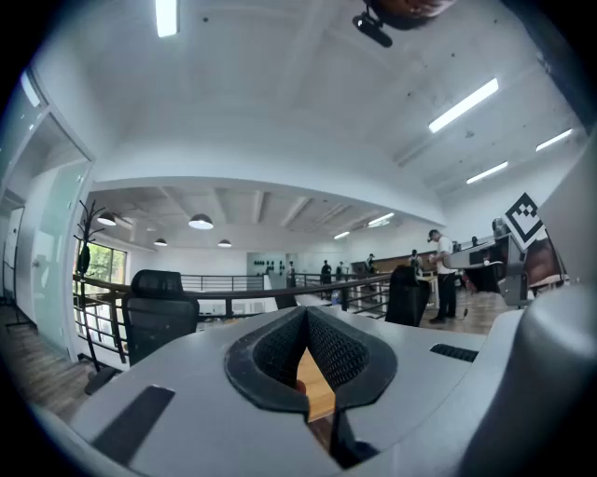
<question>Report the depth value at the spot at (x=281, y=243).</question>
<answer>686.9cm</answer>
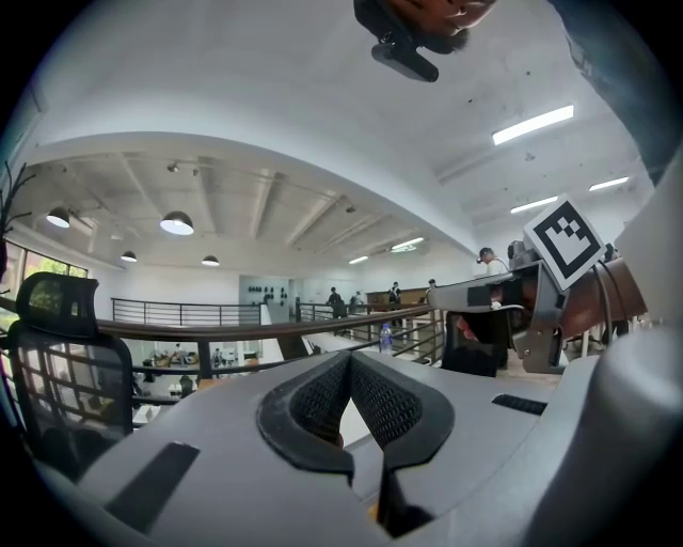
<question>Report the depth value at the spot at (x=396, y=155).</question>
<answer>201.1cm</answer>
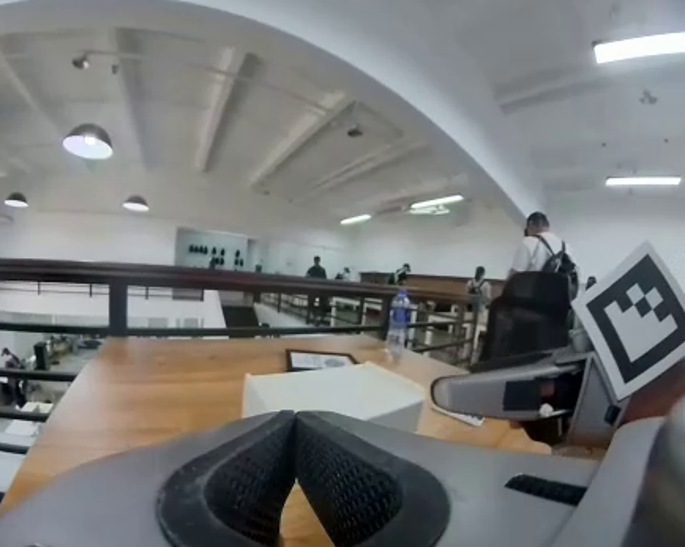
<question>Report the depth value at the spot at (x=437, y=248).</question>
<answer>588.5cm</answer>
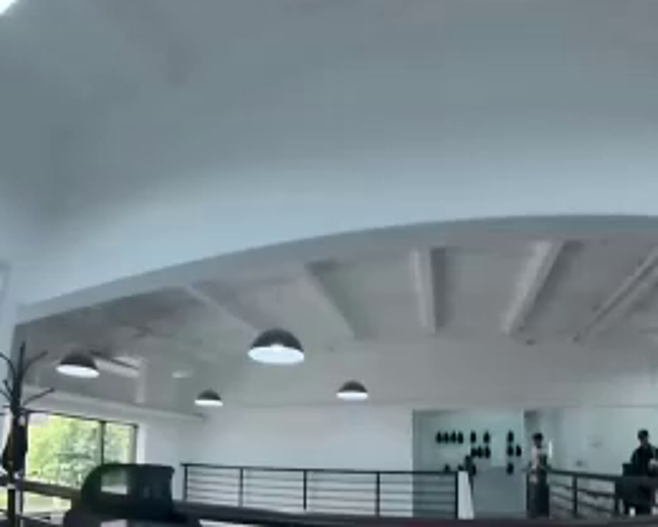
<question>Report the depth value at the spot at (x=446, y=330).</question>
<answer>650.5cm</answer>
